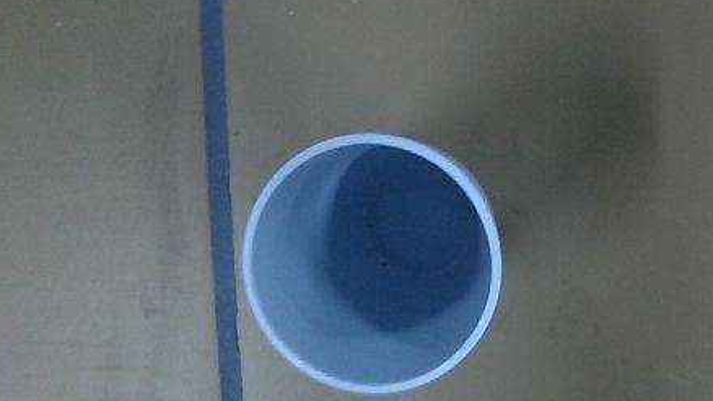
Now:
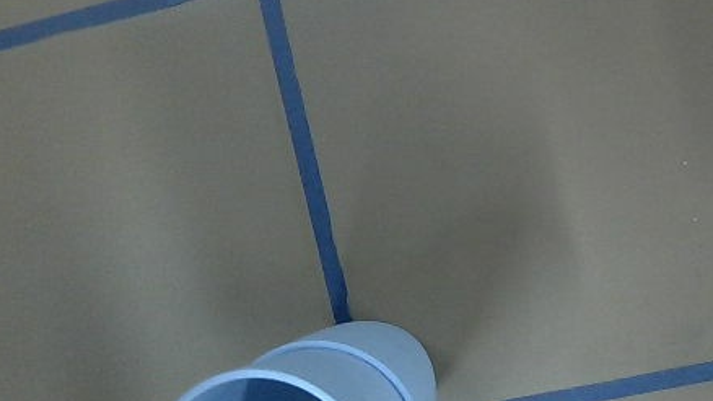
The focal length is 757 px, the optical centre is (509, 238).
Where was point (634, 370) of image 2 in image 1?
out of view
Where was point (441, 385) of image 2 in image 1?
out of view
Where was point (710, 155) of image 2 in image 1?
[114, 232]
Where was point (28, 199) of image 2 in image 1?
out of view
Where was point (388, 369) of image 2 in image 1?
out of view
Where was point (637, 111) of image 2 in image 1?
[42, 168]
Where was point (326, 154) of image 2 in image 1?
out of view
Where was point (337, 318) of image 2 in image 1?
out of view
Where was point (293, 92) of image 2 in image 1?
out of view
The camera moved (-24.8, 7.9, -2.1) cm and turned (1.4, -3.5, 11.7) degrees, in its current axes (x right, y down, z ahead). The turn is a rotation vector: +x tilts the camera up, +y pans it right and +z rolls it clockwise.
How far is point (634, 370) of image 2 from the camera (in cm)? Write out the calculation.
Match in image 1: out of view, so can't triangulate
Depth ≈ 38.3 cm
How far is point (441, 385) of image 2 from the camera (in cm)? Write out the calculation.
Match in image 1: out of view, so can't triangulate
Depth ≈ 39.0 cm
